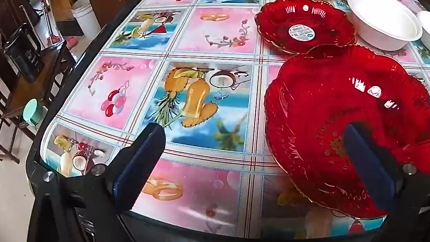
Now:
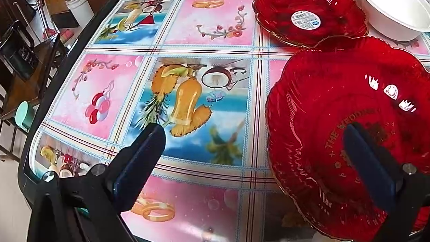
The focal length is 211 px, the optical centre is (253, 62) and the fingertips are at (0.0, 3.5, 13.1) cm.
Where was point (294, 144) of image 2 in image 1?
[289, 135]
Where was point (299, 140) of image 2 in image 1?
[292, 132]
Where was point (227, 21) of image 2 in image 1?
[232, 32]
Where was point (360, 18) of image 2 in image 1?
[350, 31]
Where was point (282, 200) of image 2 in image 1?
[277, 181]
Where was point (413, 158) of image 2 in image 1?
[397, 151]
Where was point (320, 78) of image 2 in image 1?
[311, 81]
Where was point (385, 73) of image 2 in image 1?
[371, 77]
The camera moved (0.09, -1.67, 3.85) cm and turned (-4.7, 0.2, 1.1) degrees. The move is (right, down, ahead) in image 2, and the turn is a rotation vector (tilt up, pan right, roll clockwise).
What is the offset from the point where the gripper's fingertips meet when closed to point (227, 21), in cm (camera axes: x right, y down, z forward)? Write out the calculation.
Match in image 1: (232, 32)
Lens distortion: small
Without the rotation = (232, 32) rotated by (4.7, -0.2, -1.1) degrees = (230, 15)
Parallax in y = 15 - 21 = -6 px, too small to triangulate
Estimated depth: about 30.4 cm
Right of the camera: about -3.8 cm
Down from the camera: about -6.1 cm
From the fingertips = (right, down, depth) - fingertips = (-3.8, -6.1, 30.4) - (0.0, 3.5, 13.1) = (-3.8, -9.6, 17.3) cm
Is that point where the fingertips would close? no
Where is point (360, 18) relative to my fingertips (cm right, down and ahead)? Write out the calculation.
Match in image 1: (350, 31)
Lens distortion: too large to triangulate
Estimated depth: about 27.2 cm
Right of the camera: about 15.4 cm
Down from the camera: about -6.3 cm
From the fingertips = (right, down, depth) - fingertips = (15.4, -6.3, 27.2) - (0.0, 3.5, 13.1) = (15.4, -9.8, 14.1) cm
Is that point where the fingertips would close? no
